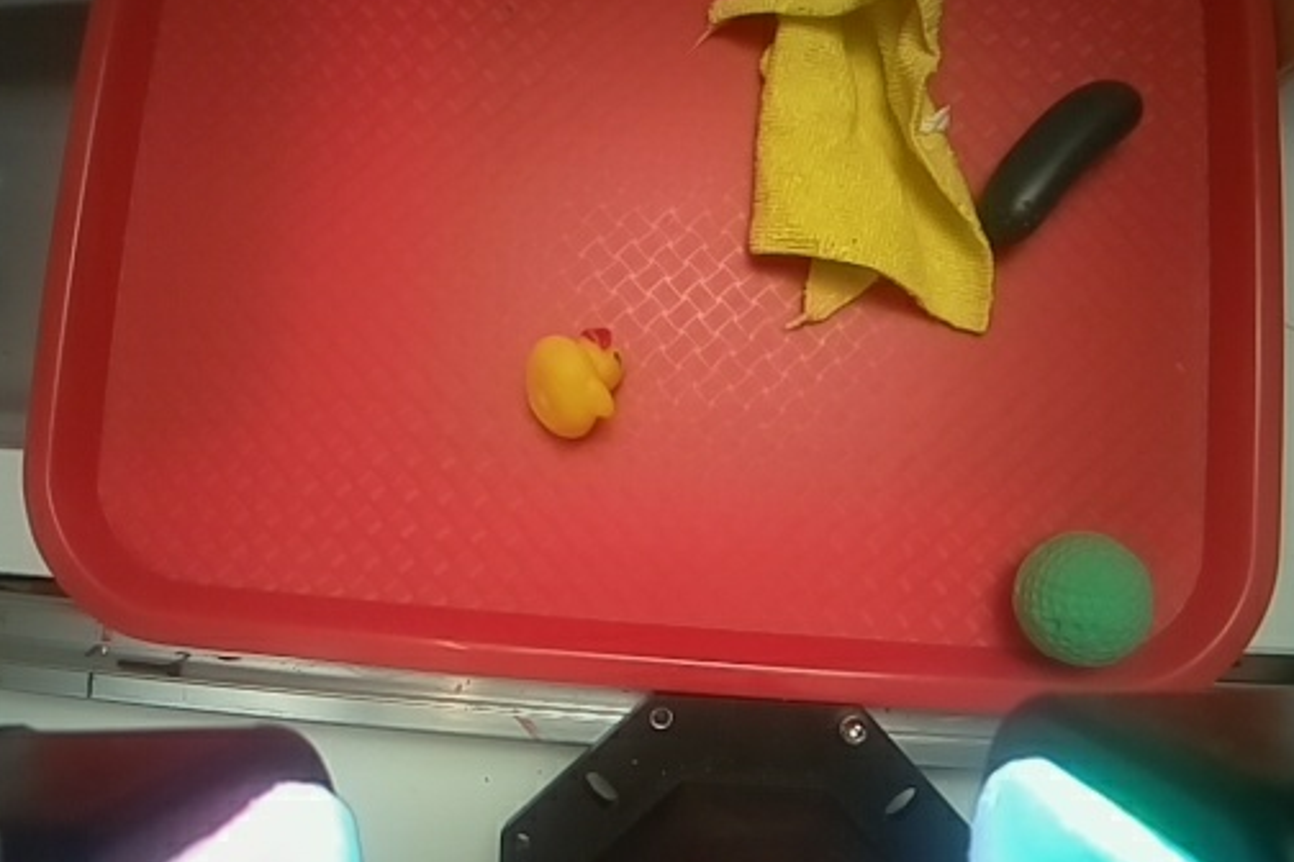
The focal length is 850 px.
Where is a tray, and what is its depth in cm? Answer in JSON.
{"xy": [376, 144], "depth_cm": 29.1}
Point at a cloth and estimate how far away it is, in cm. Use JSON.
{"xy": [861, 96], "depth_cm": 27.9}
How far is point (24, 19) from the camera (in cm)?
30.1
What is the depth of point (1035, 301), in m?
0.285
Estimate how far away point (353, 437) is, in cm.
28.4
